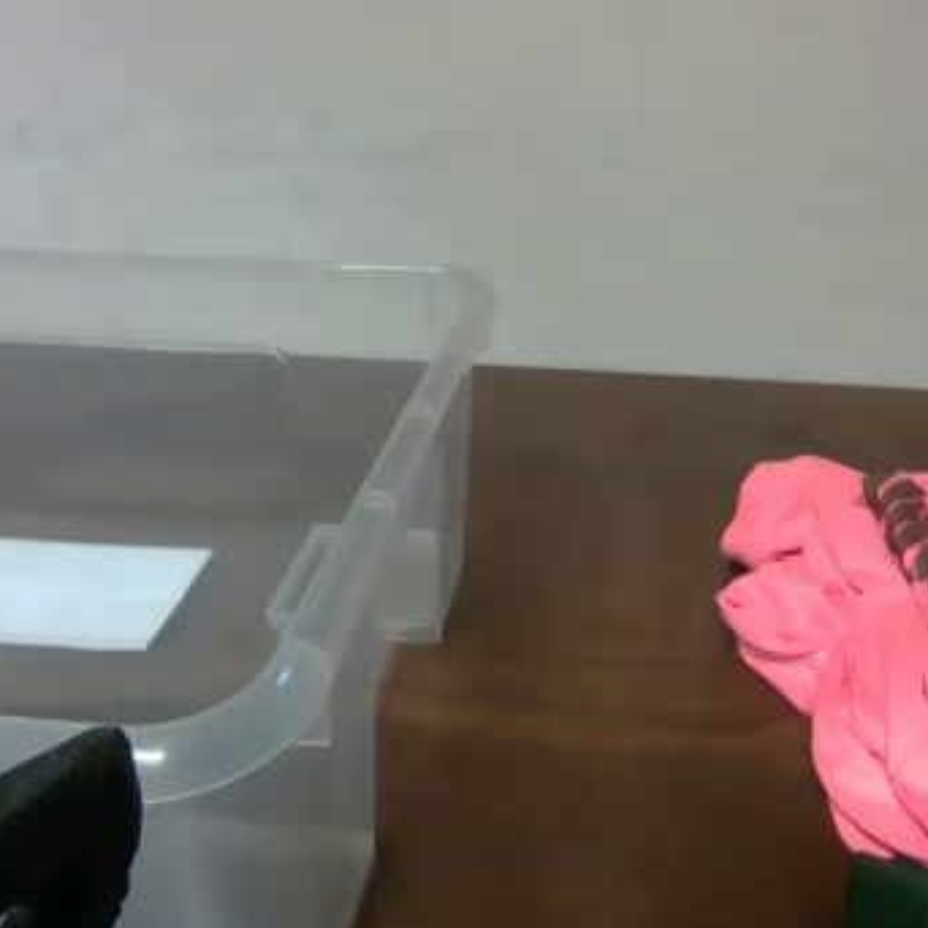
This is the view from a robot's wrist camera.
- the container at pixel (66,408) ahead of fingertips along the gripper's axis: 0.313 meters
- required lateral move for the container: left
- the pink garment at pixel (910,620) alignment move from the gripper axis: right by 0.123 meters; down by 0.108 meters
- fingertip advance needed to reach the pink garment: 0.203 meters
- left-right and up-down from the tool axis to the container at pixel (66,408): left by 0.238 meters; down by 0.066 meters
